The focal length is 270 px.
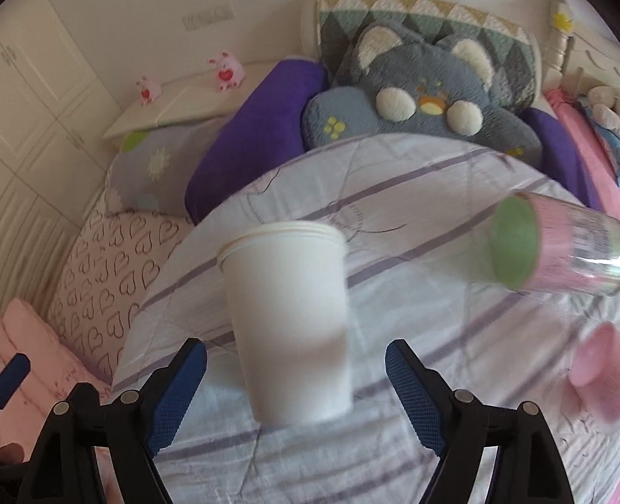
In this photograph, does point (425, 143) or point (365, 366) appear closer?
point (365, 366)

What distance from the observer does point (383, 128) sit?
0.61 metres

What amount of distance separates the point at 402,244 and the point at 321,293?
0.297 feet

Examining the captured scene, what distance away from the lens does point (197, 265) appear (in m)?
0.20

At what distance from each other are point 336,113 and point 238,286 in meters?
0.59

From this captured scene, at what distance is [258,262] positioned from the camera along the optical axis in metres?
0.12

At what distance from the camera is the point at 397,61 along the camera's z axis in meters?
0.52

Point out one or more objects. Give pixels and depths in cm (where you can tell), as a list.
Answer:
- quilt [386,474]: 11.5 cm
- lid [604,372]
- plush cat [421,98]: 53.9 cm
- cup [289,318]: 11.8 cm
- can [559,247]

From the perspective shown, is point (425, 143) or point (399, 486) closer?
point (399, 486)

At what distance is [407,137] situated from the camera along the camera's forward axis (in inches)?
9.32

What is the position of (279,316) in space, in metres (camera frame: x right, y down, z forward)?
(-0.014, 0.029, 0.118)

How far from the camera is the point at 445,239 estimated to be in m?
0.18

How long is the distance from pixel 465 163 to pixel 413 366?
20.9 cm

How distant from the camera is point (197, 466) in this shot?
126mm

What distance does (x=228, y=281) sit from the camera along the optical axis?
133 mm

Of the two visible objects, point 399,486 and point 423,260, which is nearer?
point 399,486

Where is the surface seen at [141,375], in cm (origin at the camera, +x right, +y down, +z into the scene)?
(-13.1, 9.5, 16.2)

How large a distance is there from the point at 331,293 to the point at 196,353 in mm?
68
